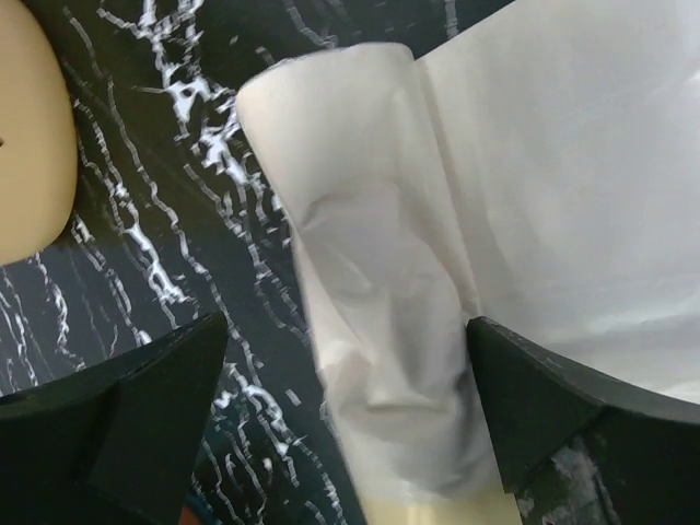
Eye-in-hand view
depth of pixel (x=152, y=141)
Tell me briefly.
Pixel (x=152, y=141) sits 0.251m from the camera.

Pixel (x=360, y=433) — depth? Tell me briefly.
From the lens, pixel (x=360, y=433) is about 0.149m away.

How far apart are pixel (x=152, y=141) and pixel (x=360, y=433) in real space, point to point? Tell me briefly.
Going straight from pixel (x=152, y=141) to pixel (x=360, y=433) covers 0.207m.

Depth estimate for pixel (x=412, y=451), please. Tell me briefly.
Looking through the camera, pixel (x=412, y=451) is about 0.143m away.

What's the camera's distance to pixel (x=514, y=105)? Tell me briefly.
Along the camera's viewing axis, pixel (x=514, y=105) is 0.144m out.

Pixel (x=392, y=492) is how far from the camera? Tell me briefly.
Seen from the camera, pixel (x=392, y=492) lies at a depth of 0.150m.

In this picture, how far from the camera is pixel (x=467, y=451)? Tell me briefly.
From the lens, pixel (x=467, y=451) is about 0.145m away.

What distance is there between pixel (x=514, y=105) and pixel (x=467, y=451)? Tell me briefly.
The vector from pixel (x=514, y=105) to pixel (x=467, y=451) has a length of 0.119m.

